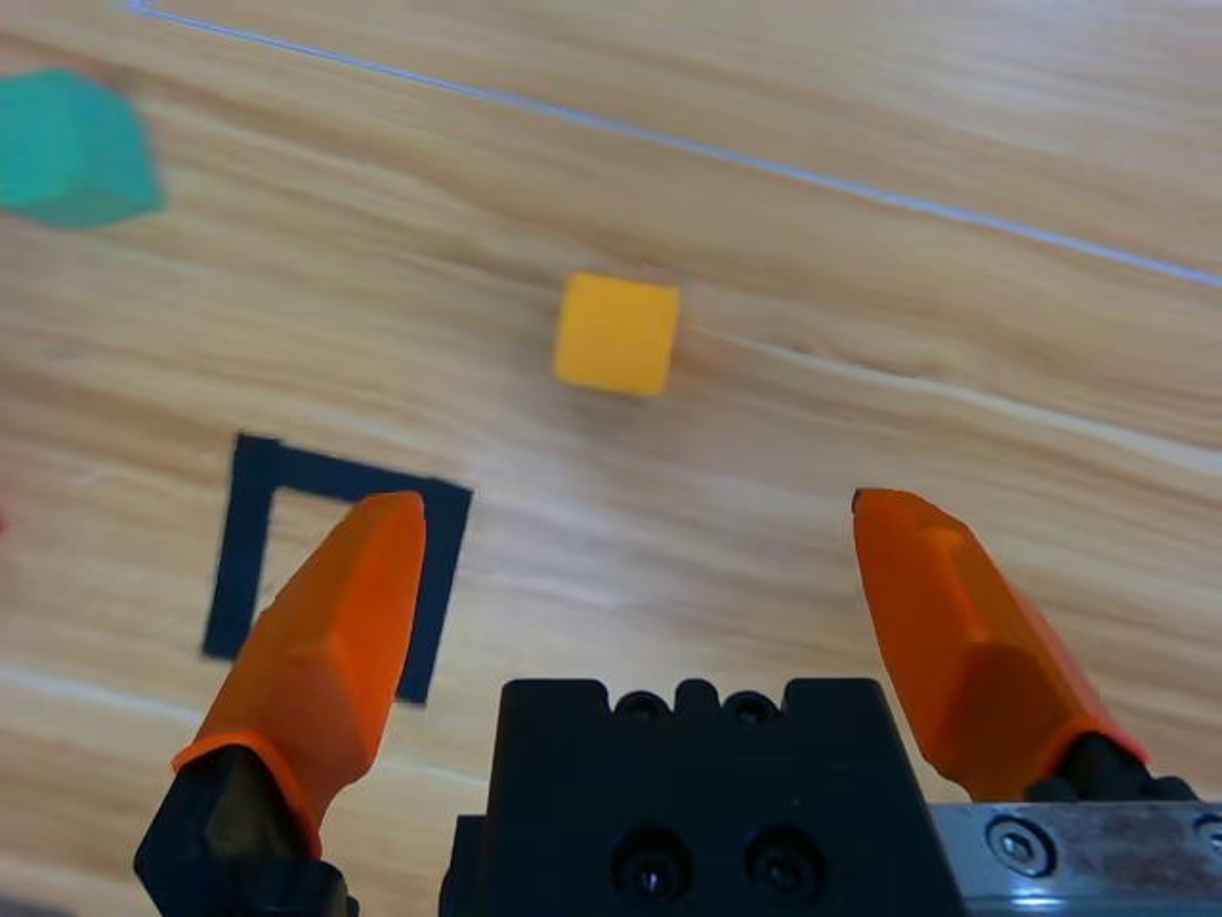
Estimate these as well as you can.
1. What's the depth of the yellow cube in this frame?
265 millimetres.
2. the yellow cube, width
41 millimetres.
